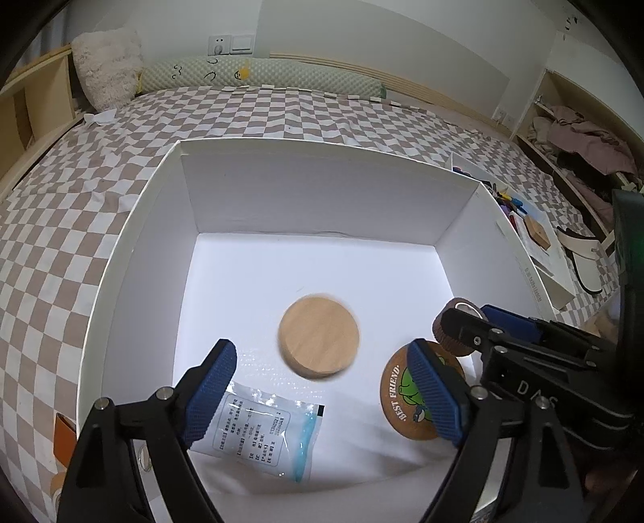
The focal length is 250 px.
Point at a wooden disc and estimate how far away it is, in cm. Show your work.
Location: (318, 336)
Endpoints: (302, 297), (333, 373)
Apparent size = √((333 - 302)² + (373 - 297)²) = 82 px
Real size ≈ 6.9 cm
Depth = focal length × real size / apparent size = 250 × 6.9 / 82 = 21.0 cm
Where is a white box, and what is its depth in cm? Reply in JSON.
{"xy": [238, 227], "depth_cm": 25.1}
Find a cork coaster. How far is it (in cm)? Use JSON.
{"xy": [405, 411], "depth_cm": 17.8}
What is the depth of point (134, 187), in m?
0.27
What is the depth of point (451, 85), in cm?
74.3
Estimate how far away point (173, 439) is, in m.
0.05
